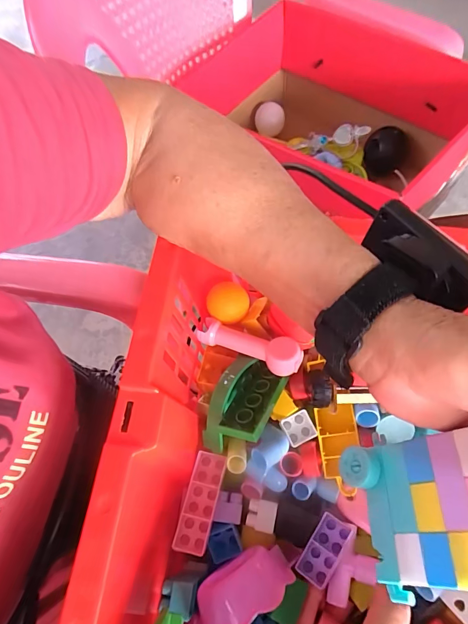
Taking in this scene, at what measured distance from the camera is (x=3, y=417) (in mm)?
217

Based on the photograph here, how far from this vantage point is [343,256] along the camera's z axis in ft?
0.612

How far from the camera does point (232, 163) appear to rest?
219mm

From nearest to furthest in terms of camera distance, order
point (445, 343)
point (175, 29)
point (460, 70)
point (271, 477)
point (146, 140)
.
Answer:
point (445, 343), point (146, 140), point (271, 477), point (460, 70), point (175, 29)

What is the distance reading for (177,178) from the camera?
22.1 centimetres

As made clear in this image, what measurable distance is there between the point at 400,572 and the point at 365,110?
2.322 ft

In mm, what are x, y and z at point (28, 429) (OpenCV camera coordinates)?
(-127, 74, 228)

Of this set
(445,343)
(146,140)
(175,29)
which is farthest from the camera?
(175,29)

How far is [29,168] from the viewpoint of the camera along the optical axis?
199mm

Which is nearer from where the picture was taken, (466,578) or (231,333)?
(466,578)

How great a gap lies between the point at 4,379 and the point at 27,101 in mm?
146

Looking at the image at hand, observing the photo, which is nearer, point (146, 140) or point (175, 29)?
point (146, 140)

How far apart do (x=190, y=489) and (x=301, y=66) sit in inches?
28.09

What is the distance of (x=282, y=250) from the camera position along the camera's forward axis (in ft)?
0.672

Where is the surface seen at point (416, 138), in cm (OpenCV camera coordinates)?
(31.0, -29.0, 63.8)

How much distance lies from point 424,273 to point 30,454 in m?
0.251

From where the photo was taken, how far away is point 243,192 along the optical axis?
21.4cm

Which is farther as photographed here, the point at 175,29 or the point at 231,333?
the point at 175,29

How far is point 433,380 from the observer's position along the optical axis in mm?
155

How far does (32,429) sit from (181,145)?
0.195 meters

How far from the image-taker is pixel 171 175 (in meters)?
0.224

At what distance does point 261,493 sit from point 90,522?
145 millimetres

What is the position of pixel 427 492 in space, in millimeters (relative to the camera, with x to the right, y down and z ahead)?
(103, 96, 183)
